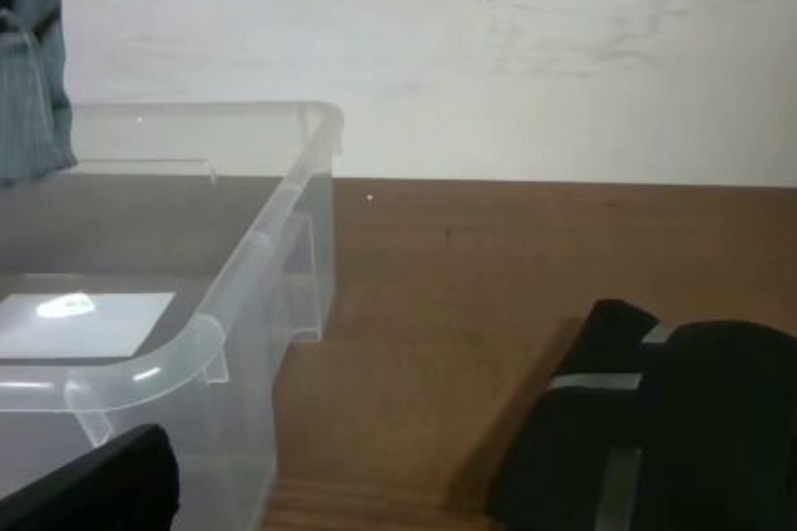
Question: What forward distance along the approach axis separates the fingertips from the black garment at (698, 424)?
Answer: 131 millimetres

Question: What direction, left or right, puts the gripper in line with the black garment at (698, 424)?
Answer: right

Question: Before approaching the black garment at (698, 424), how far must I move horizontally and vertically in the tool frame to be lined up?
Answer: 107 millimetres right, then 111 millimetres down

